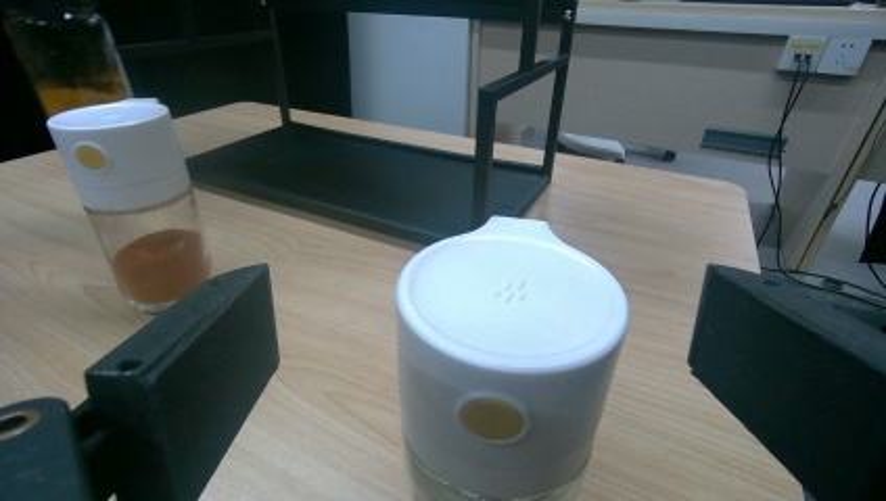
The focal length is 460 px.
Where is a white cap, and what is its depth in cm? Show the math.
Location: (513, 305)
Edge pixels: (400, 358), (615, 358)
Apparent size = 615 - 400 = 215 px
Real size ~ 5.6 cm
Distance = focal length * real size / apparent size = 460 * 5.6 / 215 = 12.0 cm
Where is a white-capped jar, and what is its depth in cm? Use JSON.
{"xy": [115, 138], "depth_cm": 26.3}
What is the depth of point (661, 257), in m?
0.415
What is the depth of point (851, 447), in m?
0.064
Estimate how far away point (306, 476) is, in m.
0.227
